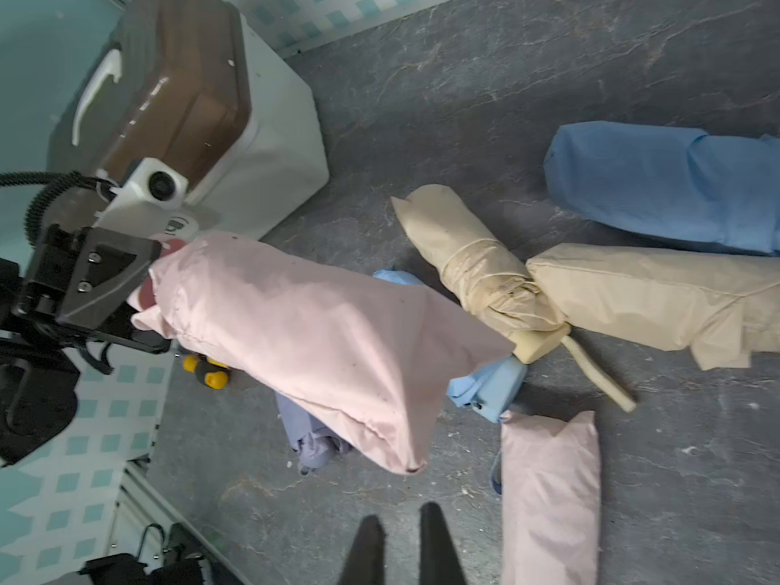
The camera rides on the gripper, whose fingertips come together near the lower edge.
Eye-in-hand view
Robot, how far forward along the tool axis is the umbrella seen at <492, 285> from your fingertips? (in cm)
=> 23.6 centimeters
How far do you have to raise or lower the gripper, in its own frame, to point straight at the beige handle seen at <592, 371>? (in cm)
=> down: 7.7 centimeters
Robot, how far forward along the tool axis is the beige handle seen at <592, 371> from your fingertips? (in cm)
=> 19.4 centimeters
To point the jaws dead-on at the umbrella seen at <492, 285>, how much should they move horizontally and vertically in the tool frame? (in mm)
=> right: 79 millimeters, down: 26 millimeters
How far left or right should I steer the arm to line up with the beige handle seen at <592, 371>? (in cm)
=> right: 15.4 centimeters
